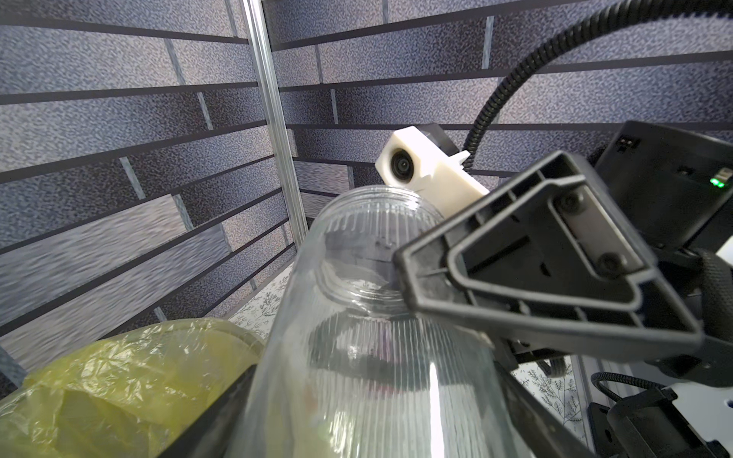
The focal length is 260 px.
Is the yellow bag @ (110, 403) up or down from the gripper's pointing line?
down
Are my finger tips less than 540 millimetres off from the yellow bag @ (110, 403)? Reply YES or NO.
YES
